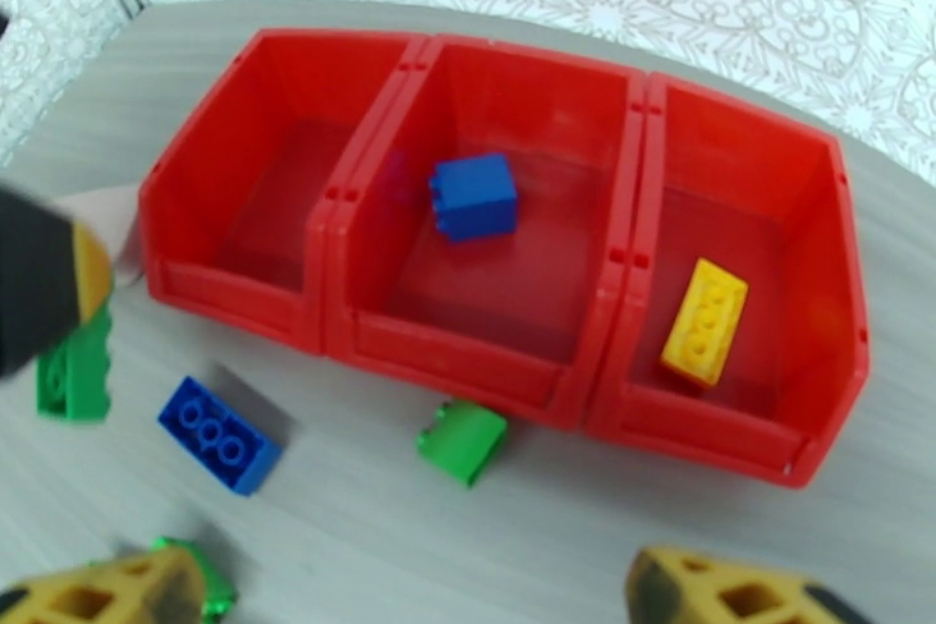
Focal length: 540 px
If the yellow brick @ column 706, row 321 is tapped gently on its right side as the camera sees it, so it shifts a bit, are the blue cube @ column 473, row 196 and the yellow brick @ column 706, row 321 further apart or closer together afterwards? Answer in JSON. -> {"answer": "closer together"}
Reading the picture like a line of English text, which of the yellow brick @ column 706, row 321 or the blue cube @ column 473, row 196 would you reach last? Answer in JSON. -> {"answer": "the yellow brick"}
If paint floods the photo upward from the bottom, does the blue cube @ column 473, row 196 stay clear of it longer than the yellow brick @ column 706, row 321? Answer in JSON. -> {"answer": "yes"}
